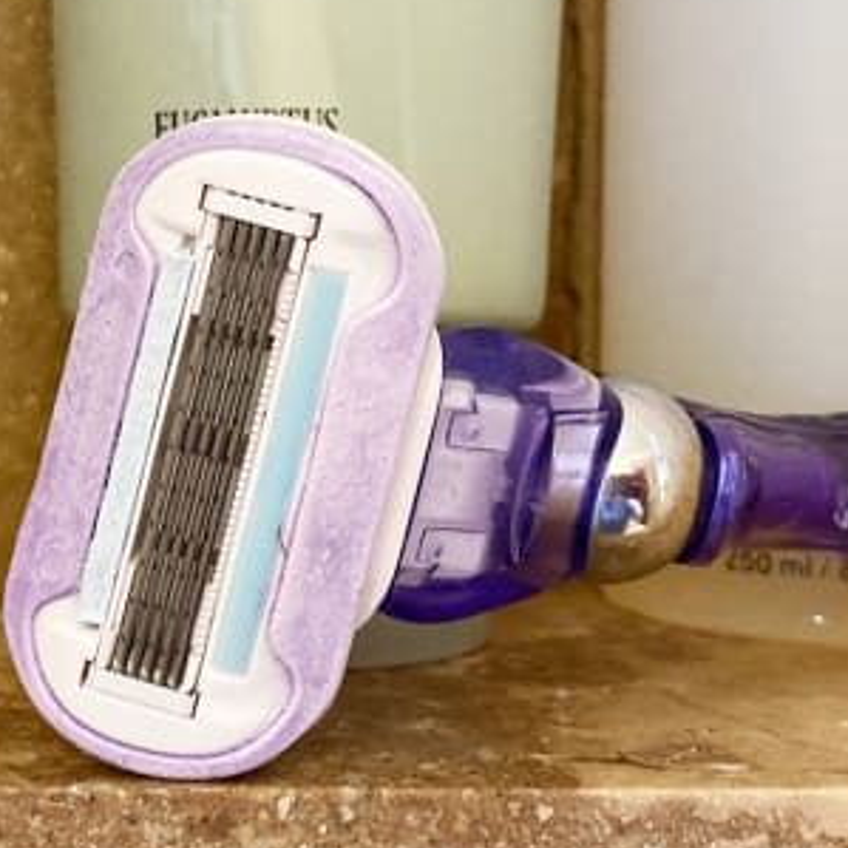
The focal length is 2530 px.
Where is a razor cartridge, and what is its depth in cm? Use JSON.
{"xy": [228, 449], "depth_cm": 18.6}
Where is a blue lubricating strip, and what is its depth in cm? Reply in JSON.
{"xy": [276, 472], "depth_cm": 18.4}
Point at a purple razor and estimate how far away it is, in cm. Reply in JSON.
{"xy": [551, 472], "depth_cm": 20.2}
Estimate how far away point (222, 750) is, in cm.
18.5
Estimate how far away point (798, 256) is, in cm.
24.1
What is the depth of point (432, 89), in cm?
22.3
